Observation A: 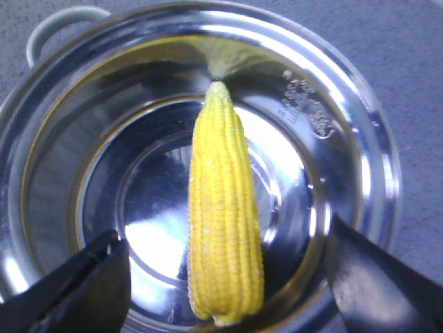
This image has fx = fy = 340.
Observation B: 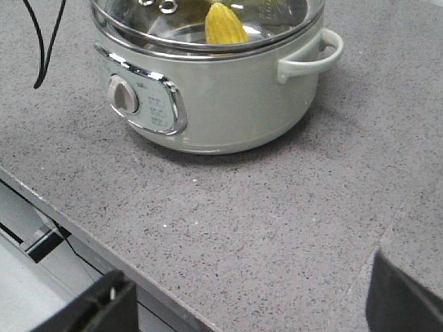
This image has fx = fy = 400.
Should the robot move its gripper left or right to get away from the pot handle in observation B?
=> left
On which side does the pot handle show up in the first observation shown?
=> left
